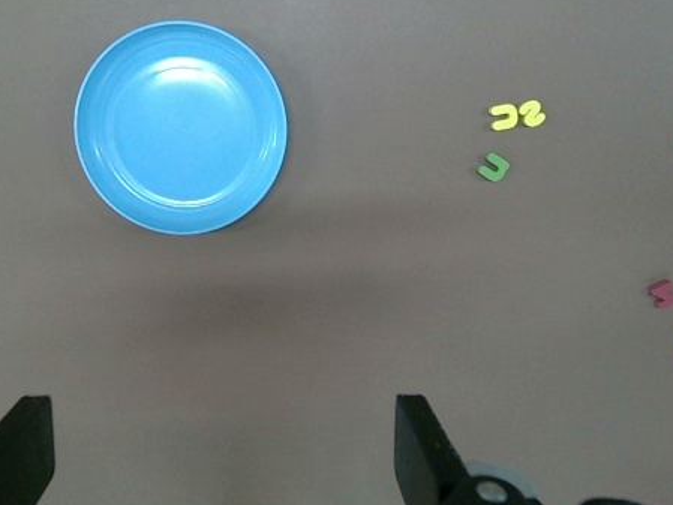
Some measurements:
right of the claw: the blue plate near column 179, row 110?
no
fingertips to the blue plate near column 179, row 110, forward component along the gripper's pointing direction only, in m? Roughly is fine.
0.40 metres
Need the vertical delta between the gripper's pointing axis and the blue plate near column 179, row 110 in gripper coordinates. (Unit: m) Roughly is fine.
up: 0.10 metres
